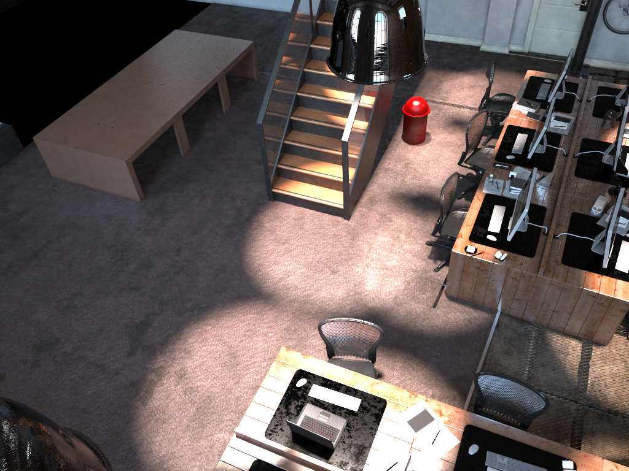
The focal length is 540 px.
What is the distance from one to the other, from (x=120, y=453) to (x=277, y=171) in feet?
13.2

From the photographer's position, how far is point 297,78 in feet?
24.3

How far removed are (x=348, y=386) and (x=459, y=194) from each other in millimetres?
3682

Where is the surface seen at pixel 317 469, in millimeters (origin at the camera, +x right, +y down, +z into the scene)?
(26, 1820, 4230)

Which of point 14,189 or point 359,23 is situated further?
point 14,189

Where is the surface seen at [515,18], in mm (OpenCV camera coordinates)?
(3639, -3939, 9854)

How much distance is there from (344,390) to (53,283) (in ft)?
13.6

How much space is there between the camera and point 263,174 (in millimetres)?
8039

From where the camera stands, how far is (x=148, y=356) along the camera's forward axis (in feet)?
19.4

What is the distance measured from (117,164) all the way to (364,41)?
19.4 ft

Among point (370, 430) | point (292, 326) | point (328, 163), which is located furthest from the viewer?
point (328, 163)

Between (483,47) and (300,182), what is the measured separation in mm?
5178

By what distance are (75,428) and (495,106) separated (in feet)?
22.7

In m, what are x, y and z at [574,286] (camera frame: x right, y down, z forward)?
(2.55, 0.50, 5.34)

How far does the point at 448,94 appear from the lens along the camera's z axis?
9294 millimetres

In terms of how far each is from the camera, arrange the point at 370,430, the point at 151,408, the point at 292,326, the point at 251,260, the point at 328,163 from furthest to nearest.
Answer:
the point at 328,163 > the point at 251,260 > the point at 292,326 > the point at 151,408 > the point at 370,430

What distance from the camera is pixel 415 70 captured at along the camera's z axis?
2.31 m

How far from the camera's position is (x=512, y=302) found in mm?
5878

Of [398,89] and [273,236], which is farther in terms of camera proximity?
[398,89]

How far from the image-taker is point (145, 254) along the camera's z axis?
702 cm

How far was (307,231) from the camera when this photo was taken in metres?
7.14

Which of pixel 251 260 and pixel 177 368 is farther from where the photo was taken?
pixel 251 260

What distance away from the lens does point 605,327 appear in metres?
5.52
